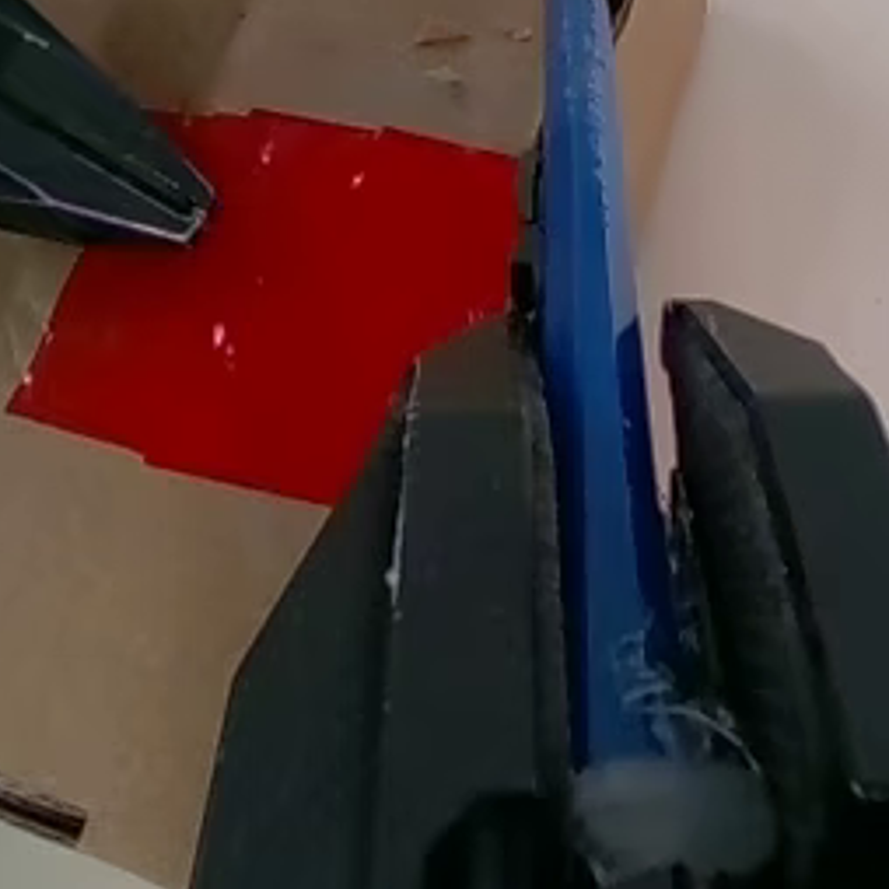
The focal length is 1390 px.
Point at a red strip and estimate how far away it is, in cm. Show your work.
Pixel: (246, 358)
Edge pixels: (229, 479), (310, 121)
Size in the image = √((310 − 229)² + (479 − 121)²) = 367 px
Real size ≈ 4.2 cm
Distance from the camera = focal length × real size ÷ size in the image = 1390 × 4.2 ÷ 367 = 15.9 cm
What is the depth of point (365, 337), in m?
0.151
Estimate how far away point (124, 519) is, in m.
0.149
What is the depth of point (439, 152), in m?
0.157
